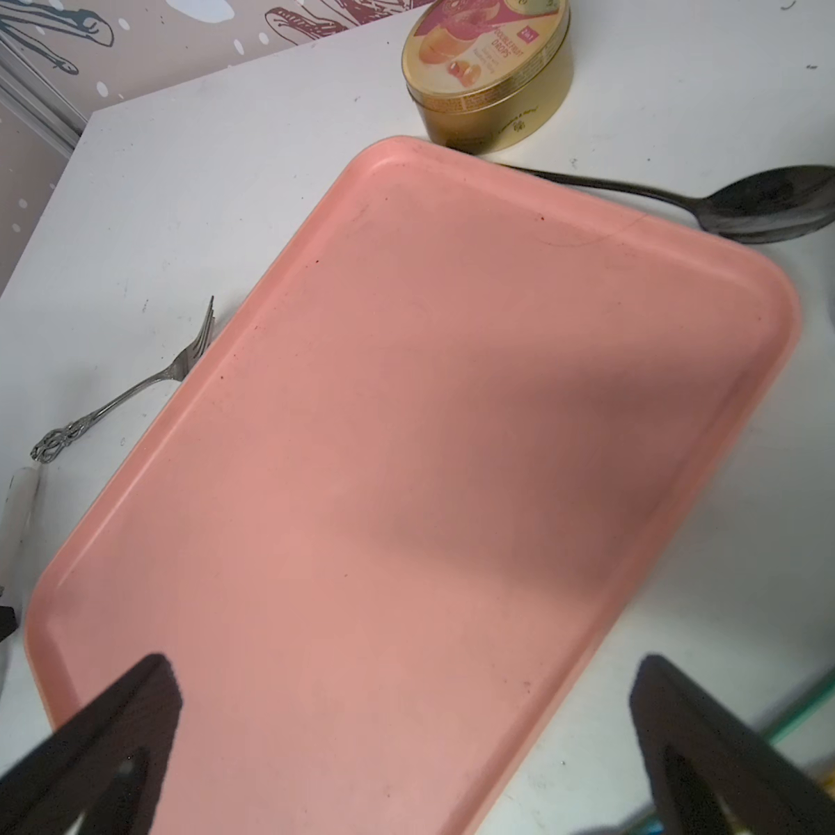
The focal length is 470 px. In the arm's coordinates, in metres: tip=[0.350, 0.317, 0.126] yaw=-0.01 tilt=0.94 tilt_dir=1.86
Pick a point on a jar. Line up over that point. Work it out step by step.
Jar: at (486, 56)
Spot straight below the gripper: (508, 662)
Error right in the picture ≈ 0.018 m, ignoring height (the point only appears left of the landing spot because of the viewpoint)
Error up in the picture ≈ 0.289 m
Picture right, in the arm's axes = (cos(yaw), sin(yaw)) = (cos(-0.01), sin(-0.01)) = (1.000, -0.010)
Picture up, in the arm's axes = (-sin(yaw), cos(yaw)) = (0.010, 1.000)
Move = error right · picture right + error up · picture up = 0.018 · (1.000, -0.010) + 0.289 · (0.010, 1.000) = (0.021, 0.289) m
Goal = tip + move = (0.350, 0.317) + (0.021, 0.289) = (0.371, 0.606) m
Distance to move = √(0.021² + 0.289²) = 0.290 m
Lined up to begin with (within 0.02 m)? 0.290 ≥ 0.02, so no
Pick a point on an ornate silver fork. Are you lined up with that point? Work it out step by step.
Ornate silver fork: at (55, 442)
Spot straight below the gripper: (508, 662)
Error right in the picture ≈ -0.338 m
Error up in the picture ≈ 0.134 m
Picture right, in the arm's axes = (cos(yaw), sin(yaw)) = (cos(-0.01), sin(-0.01)) = (1.000, -0.010)
Picture up, in the arm's axes = (-sin(yaw), cos(yaw)) = (0.010, 1.000)
Move = error right · picture right + error up · picture up = -0.338 · (1.000, -0.010) + 0.134 · (0.010, 1.000) = (-0.337, 0.137) m
Goal = tip + move = (0.350, 0.317) + (-0.337, 0.137) = (0.013, 0.454) m
Distance to move = √((-0.337)² + 0.137²) = 0.364 m
Lined up (within 0.02 m)? 0.364 ≥ 0.02, so no
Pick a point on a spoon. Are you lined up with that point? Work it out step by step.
Spoon: at (778, 204)
Spot straight below the gripper: (508, 662)
Error right in the picture ≈ 0.135 m
Error up in the picture ≈ 0.174 m
Picture right, in the arm's axes = (cos(yaw), sin(yaw)) = (cos(-0.01), sin(-0.01)) = (1.000, -0.010)
Picture up, in the arm's axes = (-sin(yaw), cos(yaw)) = (0.010, 1.000)
Move = error right · picture right + error up · picture up = 0.135 · (1.000, -0.010) + 0.174 · (0.010, 1.000) = (0.137, 0.173) m
Goal = tip + move = (0.350, 0.317) + (0.137, 0.173) = (0.487, 0.490) m
Distance to move = √(0.137² + 0.173²) = 0.221 m
Lined up (within 0.02 m)? 0.221 ≥ 0.02, so no
